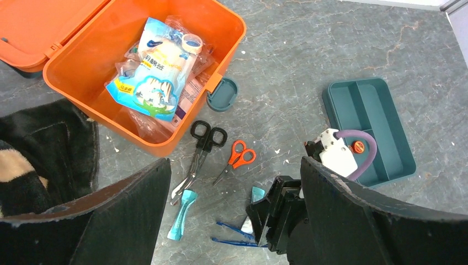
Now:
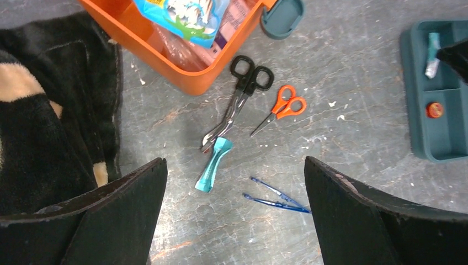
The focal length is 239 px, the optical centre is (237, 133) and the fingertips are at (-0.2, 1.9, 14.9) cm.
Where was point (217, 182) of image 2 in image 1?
[187, 230]
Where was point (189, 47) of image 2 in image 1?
[155, 120]
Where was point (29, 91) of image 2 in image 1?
[23, 171]
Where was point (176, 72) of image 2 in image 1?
[144, 144]
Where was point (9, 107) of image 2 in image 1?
[7, 186]
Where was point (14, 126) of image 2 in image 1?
[12, 201]
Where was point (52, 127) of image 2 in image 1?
[41, 198]
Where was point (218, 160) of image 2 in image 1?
[186, 210]
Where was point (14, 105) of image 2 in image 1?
[11, 184]
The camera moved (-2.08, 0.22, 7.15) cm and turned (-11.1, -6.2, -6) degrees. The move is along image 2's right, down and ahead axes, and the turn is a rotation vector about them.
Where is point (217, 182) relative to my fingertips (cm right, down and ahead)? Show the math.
In image 1: (187, 230)
Lens distortion: small
Corrected for the turn = (187, 230) rotated by (11.1, 6.2, 6) degrees = (209, 174)
Parallax in x = 209 - 217 = -8 px, too small to triangulate
Estimated depth ≈ 32.1 cm
Right of the camera = (x - centre x) × depth / focal length = (217 - 237) × 32.1 / 239 = -2.7 cm
Down from the camera = (y - centre y) × depth / focal length = (182 - 133) × 32.1 / 239 = 6.6 cm
From the fingertips = (right, down, depth) - fingertips = (-2.7, 6.6, 32.1) - (-0.2, 1.9, 14.9) = (-2.5, 4.7, 17.2) cm
Between the fingers? no
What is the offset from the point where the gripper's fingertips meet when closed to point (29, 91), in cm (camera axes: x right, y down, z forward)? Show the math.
In image 1: (23, 171)
Lens distortion: small
Corrected for the turn = (23, 171) rotated by (11.1, 6.2, 6) degrees = (66, 104)
Parallax in x = 66 - 29 = 37 px
Pixels from centre = 66 - 237 = -171 px
Depth = (focal length × move right - pixels from centre × move ahead) / parallax = (239 × (-2.08) - (-171) × 7.15) / 37 = (-497.12 - (-1222.65)) / 37 = 725.53 / 37 = 19.6 cm
Right of the camera ≈ -17.3 cm
Down from the camera ≈ -3.4 cm
From the fingertips = (right, down, depth) - fingertips = (-17.3, -3.4, 19.6) - (-0.2, 1.9, 14.9) = (-17.1, -5.3, 4.7) cm
Between the fingers? no
